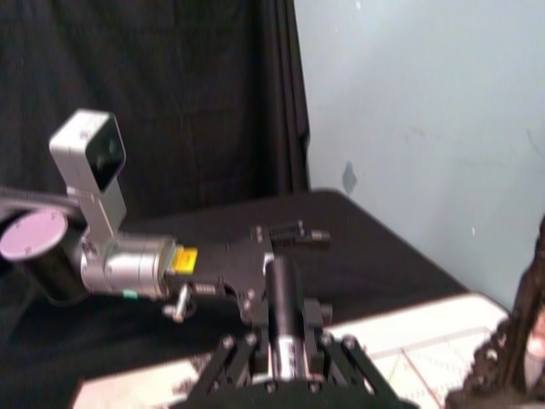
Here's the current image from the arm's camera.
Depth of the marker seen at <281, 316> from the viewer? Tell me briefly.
Maybe 13.2 centimetres.
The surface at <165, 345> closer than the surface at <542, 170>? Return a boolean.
False
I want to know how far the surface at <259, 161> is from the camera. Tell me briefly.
Roughly 97.9 centimetres from the viewpoint.
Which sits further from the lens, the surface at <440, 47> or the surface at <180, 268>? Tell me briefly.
The surface at <440, 47> is further away.
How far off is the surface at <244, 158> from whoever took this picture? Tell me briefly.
The depth is 95.6 centimetres.
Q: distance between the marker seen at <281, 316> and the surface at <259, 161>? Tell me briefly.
My estimate is 86.4 centimetres.
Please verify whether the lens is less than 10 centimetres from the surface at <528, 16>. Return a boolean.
False
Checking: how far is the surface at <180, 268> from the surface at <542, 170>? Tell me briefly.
Approximately 36.3 centimetres.
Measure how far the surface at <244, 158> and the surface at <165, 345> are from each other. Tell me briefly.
It comes to 63.4 centimetres.
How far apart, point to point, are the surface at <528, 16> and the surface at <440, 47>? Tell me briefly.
About 10.8 centimetres.
